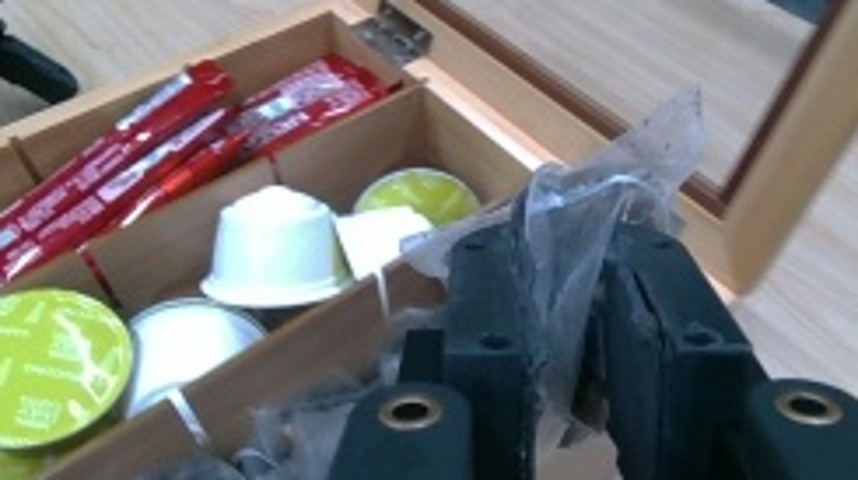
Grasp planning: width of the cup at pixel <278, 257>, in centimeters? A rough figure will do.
Best guess: 4 centimeters.
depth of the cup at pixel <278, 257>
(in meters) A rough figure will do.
It's 0.25 meters away.
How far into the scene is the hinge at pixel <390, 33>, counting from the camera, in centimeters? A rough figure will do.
Around 33 centimeters.
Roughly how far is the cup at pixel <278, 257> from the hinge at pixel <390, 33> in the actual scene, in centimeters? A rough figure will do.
Straight line: 12 centimeters.
